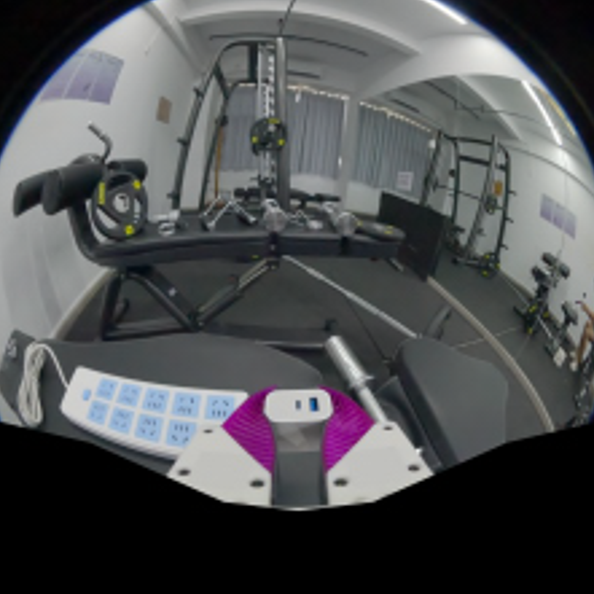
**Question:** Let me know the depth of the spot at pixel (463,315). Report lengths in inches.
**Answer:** Approximately 63.1in.

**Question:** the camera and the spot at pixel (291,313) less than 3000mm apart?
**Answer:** Yes

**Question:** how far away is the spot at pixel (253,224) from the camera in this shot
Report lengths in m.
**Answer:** That's 0.756m.

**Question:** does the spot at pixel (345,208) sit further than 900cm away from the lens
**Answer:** No

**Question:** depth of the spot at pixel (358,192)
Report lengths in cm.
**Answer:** It's about 419.9cm away.

